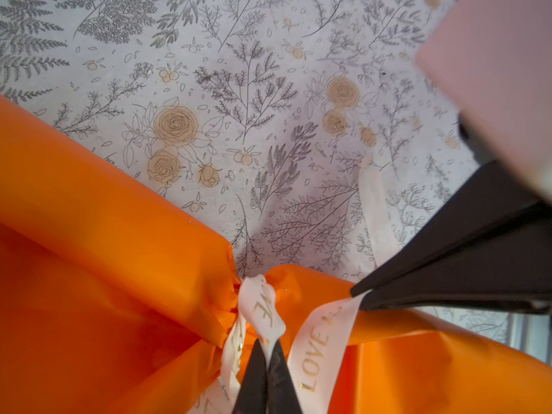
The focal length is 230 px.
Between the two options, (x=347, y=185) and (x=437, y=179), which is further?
(x=437, y=179)

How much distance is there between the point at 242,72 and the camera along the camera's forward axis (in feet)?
0.81

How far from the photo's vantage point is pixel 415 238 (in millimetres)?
101

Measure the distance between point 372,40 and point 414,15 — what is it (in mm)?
88

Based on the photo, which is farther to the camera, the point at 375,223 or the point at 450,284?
the point at 375,223

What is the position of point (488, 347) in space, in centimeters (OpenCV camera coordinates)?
(10.1, 6.2, 11.1)

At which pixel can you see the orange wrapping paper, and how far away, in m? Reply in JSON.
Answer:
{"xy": [72, 250], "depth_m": 0.104}

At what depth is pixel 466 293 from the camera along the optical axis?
0.08 m

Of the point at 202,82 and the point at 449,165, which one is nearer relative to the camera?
the point at 202,82

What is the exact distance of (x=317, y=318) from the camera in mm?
121

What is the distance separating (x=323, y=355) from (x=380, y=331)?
1.20 inches

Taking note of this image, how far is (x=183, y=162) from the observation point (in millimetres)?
207

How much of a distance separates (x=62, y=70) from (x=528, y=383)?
0.38m

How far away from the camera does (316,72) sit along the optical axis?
0.876 ft

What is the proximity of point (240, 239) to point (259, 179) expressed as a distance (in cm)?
5.7

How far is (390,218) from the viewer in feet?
0.77

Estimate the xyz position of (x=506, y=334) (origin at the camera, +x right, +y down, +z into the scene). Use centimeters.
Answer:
(22.3, 11.6, 22.7)

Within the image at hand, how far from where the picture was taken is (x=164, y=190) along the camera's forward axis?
197 mm
